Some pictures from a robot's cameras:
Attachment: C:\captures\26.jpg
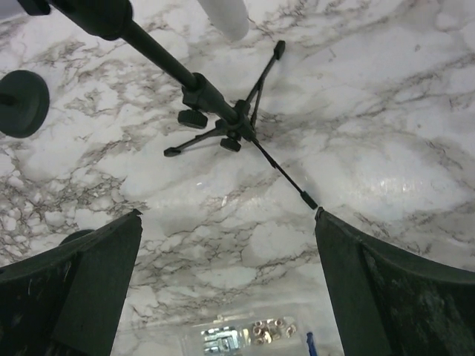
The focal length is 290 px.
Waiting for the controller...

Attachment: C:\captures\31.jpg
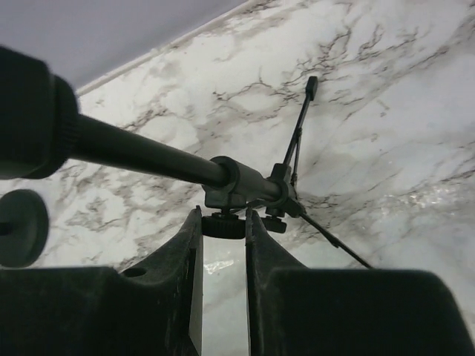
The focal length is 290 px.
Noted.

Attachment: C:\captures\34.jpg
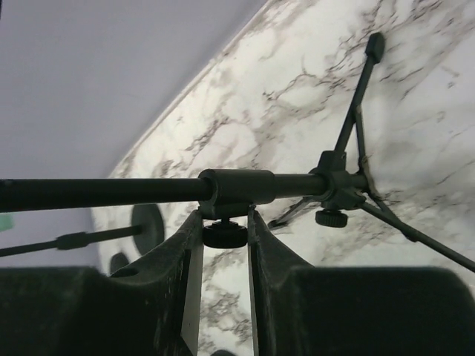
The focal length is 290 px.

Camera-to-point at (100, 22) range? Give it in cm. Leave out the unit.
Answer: 29.2
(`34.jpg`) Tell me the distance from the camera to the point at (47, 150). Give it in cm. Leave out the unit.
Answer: 50.4
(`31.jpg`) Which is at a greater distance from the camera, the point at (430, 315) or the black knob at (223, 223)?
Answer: black knob at (223, 223)
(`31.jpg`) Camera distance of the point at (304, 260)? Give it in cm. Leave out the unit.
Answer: 26.4
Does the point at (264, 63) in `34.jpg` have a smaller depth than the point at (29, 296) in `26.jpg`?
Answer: no
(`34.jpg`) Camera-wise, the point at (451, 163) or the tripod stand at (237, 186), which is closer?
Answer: tripod stand at (237, 186)
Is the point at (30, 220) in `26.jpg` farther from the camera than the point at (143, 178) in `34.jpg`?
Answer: no
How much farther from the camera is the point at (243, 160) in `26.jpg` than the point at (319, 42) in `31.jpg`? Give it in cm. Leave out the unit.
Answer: 7.2
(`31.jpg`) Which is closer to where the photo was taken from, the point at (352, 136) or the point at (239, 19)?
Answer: point at (352, 136)
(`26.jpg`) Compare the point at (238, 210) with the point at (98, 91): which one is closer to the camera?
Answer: point at (238, 210)
